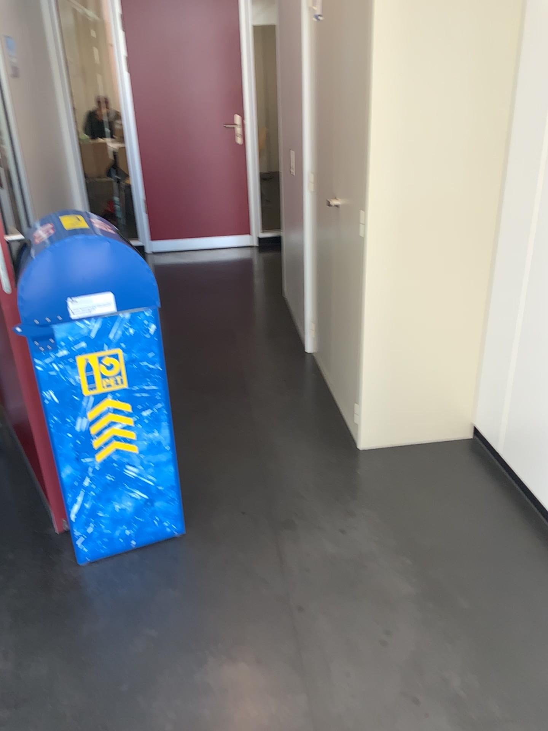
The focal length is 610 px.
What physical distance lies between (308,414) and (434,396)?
62cm

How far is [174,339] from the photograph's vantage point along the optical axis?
372cm

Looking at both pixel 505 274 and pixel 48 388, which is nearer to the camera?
pixel 48 388

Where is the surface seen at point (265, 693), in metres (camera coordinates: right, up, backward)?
(-0.03, -0.86, -1.58)

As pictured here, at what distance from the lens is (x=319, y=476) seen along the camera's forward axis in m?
2.44

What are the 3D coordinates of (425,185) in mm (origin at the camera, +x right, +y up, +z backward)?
(531, 629, -2145)

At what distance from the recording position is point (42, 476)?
2.17 meters

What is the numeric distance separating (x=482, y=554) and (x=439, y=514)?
0.23 meters

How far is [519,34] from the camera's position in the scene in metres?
1.96

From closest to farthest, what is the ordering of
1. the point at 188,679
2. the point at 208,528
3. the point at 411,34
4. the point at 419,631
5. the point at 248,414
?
the point at 188,679 < the point at 419,631 < the point at 411,34 < the point at 208,528 < the point at 248,414

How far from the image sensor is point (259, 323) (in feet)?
12.9

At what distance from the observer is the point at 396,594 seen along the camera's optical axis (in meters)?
1.87

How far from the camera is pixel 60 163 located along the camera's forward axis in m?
4.31

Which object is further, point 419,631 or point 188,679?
point 419,631

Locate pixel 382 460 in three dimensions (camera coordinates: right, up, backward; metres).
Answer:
(0.45, -0.40, -2.53)

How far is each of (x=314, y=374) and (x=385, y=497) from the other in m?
1.06

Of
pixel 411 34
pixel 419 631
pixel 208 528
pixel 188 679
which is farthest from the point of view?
pixel 208 528

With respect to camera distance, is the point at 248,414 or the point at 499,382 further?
the point at 248,414

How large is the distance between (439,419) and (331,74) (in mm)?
1492

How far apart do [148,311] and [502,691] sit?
1402 millimetres

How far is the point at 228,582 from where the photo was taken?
1940mm

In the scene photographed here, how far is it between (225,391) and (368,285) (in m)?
1.10

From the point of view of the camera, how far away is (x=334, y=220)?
2645mm
